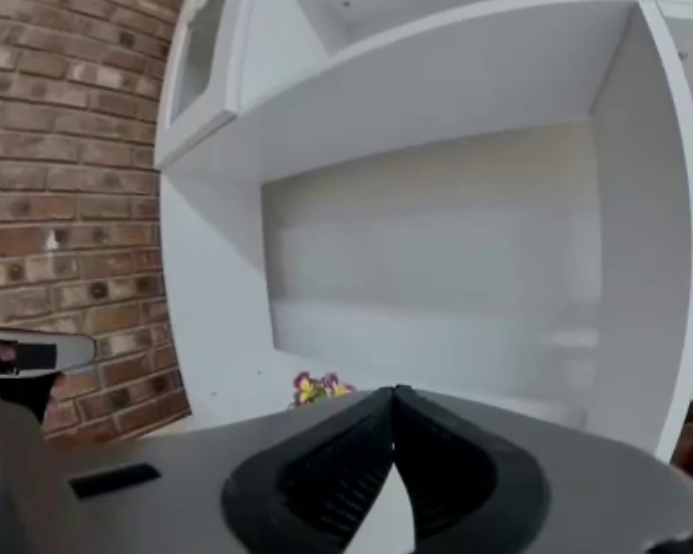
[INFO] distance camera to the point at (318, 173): 64.6 centimetres
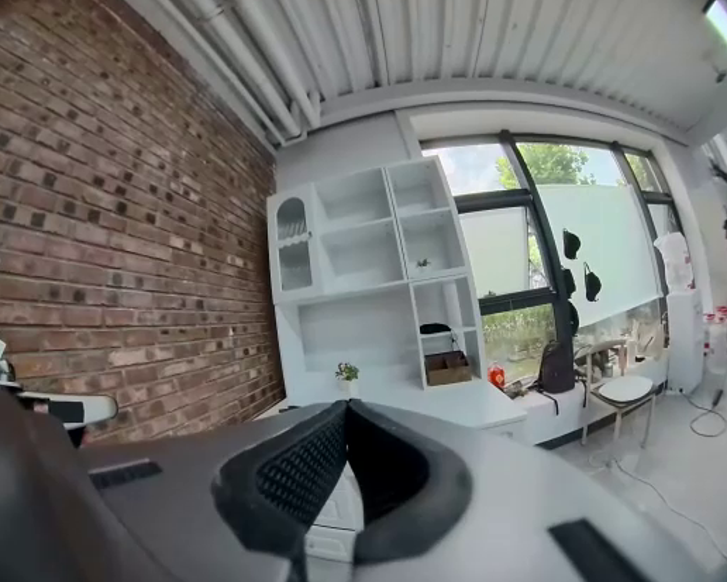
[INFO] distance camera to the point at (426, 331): 93.8 centimetres
